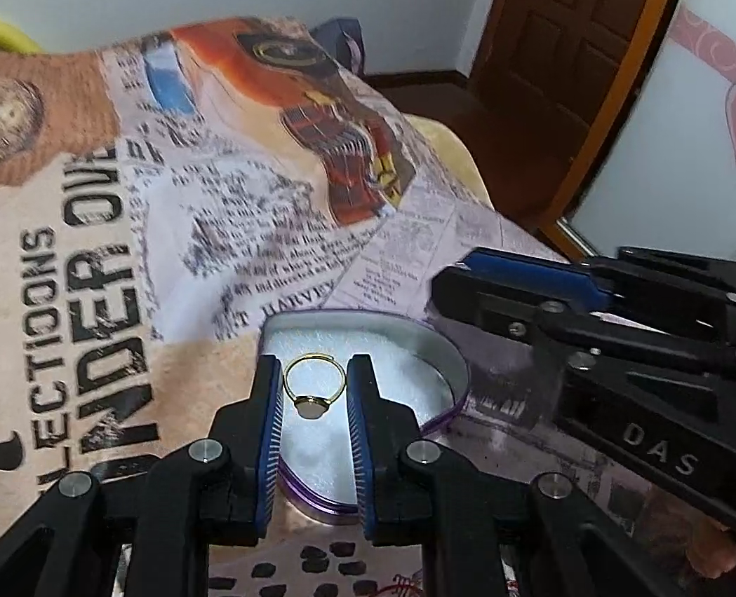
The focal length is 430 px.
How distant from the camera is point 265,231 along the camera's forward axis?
0.852ft

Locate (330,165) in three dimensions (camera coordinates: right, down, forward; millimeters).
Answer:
(-30, -107, 336)

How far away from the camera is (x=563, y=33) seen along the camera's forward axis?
1440 millimetres

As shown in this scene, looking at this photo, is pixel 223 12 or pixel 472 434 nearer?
pixel 472 434

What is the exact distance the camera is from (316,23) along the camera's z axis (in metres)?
1.325

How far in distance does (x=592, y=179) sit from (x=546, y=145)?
2.459 feet

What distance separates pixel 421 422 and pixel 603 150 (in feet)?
3.773

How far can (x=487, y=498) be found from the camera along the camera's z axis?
0.227 feet

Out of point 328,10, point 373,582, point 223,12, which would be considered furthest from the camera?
point 328,10

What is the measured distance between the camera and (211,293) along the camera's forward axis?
218 mm

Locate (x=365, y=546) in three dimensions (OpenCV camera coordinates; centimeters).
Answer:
(0.2, 10.8, 16.7)

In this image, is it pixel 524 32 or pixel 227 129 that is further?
pixel 524 32

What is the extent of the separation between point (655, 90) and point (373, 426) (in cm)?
119.2

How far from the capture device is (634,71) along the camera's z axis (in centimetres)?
82.5

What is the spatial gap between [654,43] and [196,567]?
48.28 inches

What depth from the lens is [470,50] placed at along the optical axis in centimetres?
186.1

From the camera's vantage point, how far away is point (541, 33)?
1519 mm

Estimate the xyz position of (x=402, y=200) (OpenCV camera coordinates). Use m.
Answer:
(0.029, -0.079, 0.346)

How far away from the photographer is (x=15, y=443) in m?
0.145

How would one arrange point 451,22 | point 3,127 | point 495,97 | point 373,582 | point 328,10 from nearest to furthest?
point 373,582
point 3,127
point 328,10
point 451,22
point 495,97

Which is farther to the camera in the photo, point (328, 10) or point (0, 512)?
point (328, 10)

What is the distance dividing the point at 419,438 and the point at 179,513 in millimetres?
51

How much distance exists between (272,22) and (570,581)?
74.5cm
